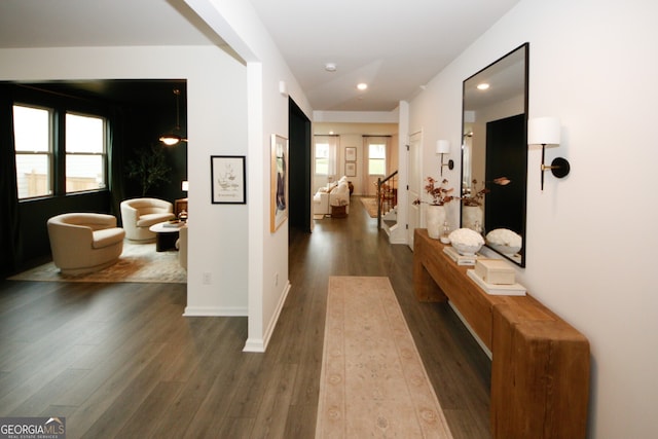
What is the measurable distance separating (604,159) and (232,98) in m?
2.98

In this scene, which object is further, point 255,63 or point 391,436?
point 255,63

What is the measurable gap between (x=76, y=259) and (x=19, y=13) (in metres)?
3.16

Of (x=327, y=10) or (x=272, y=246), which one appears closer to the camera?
(x=327, y=10)

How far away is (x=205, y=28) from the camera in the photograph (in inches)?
123

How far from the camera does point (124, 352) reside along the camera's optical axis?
10.1 ft

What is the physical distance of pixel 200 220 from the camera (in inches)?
149

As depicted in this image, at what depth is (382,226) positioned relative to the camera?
29.3 feet

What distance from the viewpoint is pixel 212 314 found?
385 centimetres

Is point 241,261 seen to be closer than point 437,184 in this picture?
Yes

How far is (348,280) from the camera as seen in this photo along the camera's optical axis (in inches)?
199

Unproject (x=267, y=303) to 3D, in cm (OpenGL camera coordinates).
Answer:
(-54, -74, -341)

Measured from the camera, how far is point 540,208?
2328mm

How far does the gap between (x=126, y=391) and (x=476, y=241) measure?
2669mm

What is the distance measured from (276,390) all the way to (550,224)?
199 centimetres

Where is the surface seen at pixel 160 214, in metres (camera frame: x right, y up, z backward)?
(-3.22, 0.10, -7.42)

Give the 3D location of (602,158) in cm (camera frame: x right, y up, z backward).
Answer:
(125, 28, -177)

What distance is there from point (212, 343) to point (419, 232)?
247 centimetres

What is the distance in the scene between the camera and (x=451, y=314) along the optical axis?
12.9 feet

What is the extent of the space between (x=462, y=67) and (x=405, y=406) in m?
3.13

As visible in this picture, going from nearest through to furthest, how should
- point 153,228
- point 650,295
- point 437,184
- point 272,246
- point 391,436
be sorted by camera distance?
point 650,295 → point 391,436 → point 272,246 → point 437,184 → point 153,228

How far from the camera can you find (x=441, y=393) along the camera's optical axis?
2535mm

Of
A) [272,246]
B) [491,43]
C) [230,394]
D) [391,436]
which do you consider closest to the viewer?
[391,436]
